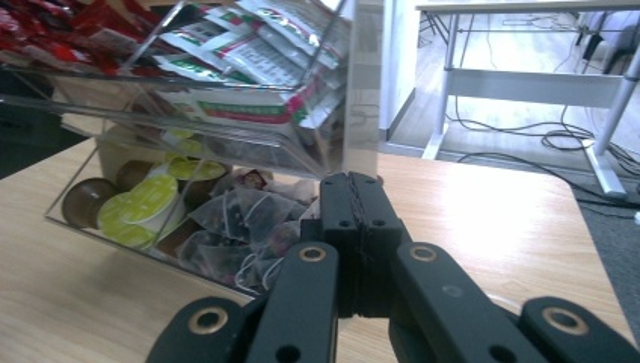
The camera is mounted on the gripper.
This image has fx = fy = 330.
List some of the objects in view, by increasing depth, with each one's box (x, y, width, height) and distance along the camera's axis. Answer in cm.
1. clear plastic organizer: [0, 0, 355, 178], 19.0 cm
2. red candy packet: [23, 38, 77, 35], 20.1 cm
3. mesh tea bag: [178, 230, 73, 54], 26.2 cm
4. clear plastic organizer: [45, 141, 272, 154], 28.9 cm
5. mesh tea bag: [190, 191, 59, 51], 29.0 cm
6. black cable: [457, 153, 183, 57], 133.2 cm
7. white metal desk: [415, 0, 225, 198], 145.1 cm

